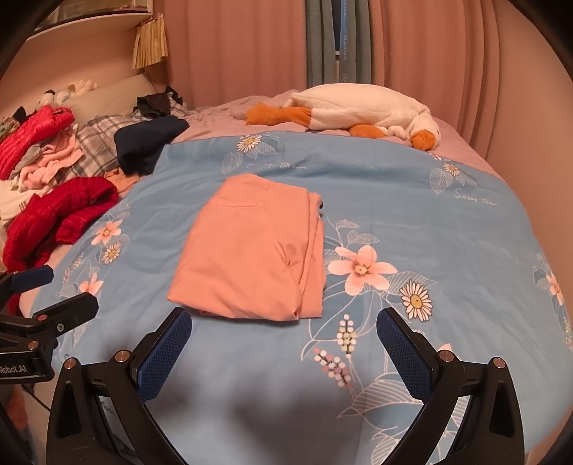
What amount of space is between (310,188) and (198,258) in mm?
326

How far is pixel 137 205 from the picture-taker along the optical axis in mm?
515

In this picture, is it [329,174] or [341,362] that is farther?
[329,174]

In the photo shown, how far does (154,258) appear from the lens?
37.0cm

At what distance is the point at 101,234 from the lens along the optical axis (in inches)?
17.16

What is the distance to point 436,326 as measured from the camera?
0.810 feet

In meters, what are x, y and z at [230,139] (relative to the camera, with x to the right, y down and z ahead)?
(-0.168, -0.327, 0.608)

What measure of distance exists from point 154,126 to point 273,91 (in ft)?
2.67

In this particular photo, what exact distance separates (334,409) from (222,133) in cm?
78.3

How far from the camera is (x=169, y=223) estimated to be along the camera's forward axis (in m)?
0.45

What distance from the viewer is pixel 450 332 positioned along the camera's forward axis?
0.24 metres

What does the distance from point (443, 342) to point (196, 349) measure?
333mm

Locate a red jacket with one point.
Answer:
[61, 218]

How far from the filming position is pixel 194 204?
490mm

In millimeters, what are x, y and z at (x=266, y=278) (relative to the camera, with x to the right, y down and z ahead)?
(-23, 38, 266)

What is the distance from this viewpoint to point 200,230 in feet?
1.02

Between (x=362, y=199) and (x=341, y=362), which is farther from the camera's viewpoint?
(x=362, y=199)

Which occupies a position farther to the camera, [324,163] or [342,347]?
[324,163]
